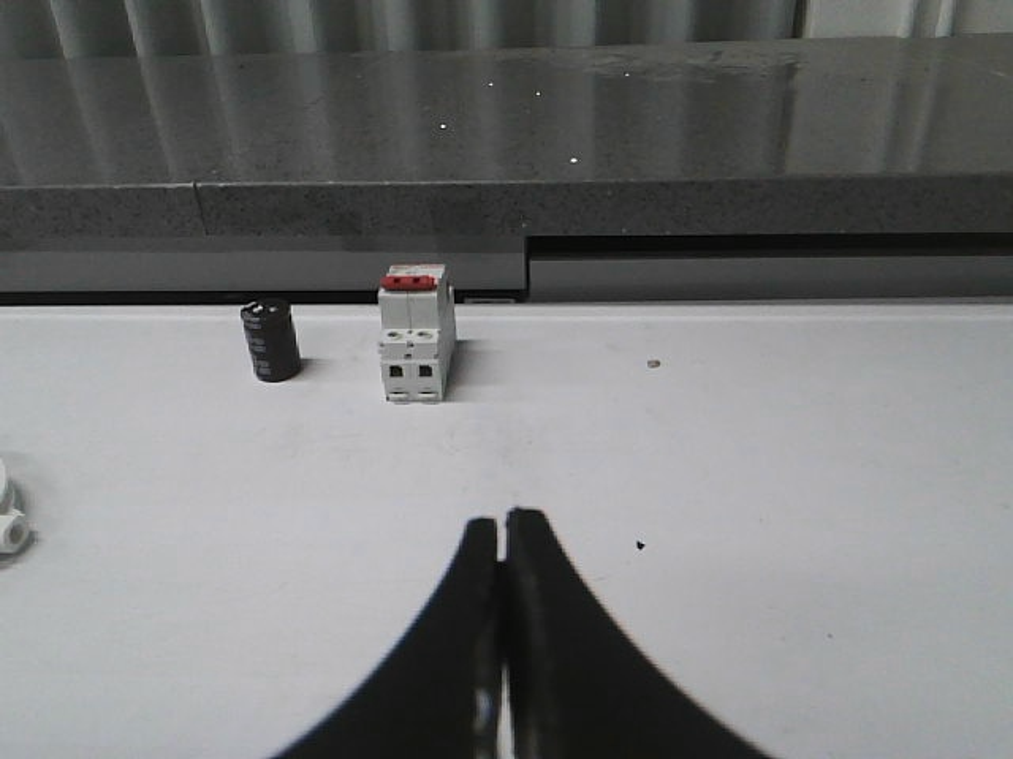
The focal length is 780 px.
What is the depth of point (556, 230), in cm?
53.9
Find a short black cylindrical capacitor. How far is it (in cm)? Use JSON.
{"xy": [271, 339], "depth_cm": 48.2}
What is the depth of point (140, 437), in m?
0.451
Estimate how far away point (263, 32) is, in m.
1.069
